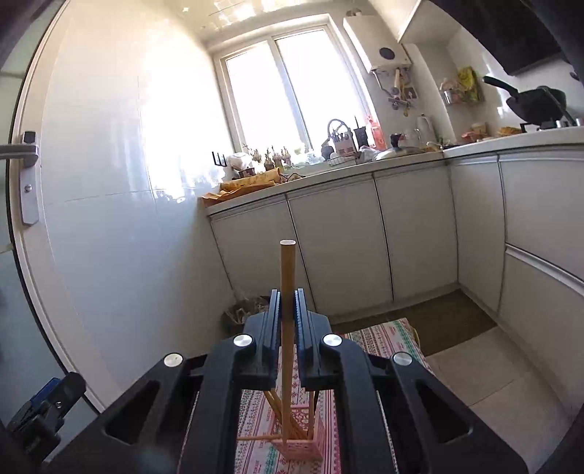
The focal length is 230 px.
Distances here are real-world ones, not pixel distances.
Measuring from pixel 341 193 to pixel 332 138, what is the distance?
693 mm

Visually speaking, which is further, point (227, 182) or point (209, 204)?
point (227, 182)

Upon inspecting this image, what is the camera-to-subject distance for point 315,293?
1087mm

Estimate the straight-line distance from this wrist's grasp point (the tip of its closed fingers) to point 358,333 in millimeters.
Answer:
534

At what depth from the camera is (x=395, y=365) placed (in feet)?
0.22

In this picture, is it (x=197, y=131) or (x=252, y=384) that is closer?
(x=252, y=384)

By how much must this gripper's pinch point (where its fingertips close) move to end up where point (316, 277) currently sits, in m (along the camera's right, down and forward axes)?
(0.136, 0.139, 0.936)

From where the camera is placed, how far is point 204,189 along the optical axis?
3.572 ft

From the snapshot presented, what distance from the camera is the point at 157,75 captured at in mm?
740

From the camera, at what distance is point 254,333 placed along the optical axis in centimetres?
9.1

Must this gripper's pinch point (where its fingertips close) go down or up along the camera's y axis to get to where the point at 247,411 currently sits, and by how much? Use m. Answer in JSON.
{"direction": "down", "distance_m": 0.346}

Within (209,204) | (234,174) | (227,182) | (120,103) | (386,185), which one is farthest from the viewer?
(234,174)

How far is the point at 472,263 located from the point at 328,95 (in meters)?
1.51

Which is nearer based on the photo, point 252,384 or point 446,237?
point 252,384

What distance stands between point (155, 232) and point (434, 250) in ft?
4.03

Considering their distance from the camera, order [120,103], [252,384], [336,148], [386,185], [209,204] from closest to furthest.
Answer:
[252,384] → [120,103] → [386,185] → [209,204] → [336,148]

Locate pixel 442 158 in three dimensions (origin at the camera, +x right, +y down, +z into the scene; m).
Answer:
(0.739, -0.395, 0.827)

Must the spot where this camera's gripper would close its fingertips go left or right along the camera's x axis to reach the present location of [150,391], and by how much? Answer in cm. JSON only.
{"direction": "left", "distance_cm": 4.9}

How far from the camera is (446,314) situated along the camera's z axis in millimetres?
879

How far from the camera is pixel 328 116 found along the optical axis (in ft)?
4.92

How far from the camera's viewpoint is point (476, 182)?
64.7 centimetres

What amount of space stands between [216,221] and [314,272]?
539 mm

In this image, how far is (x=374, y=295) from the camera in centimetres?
105.2

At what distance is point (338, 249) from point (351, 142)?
802 mm

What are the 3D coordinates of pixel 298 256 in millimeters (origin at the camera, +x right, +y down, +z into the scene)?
(52, 74, 1054)

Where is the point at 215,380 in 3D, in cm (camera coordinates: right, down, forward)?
(-2.3, 4.5, 6.0)

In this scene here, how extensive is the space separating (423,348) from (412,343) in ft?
1.47
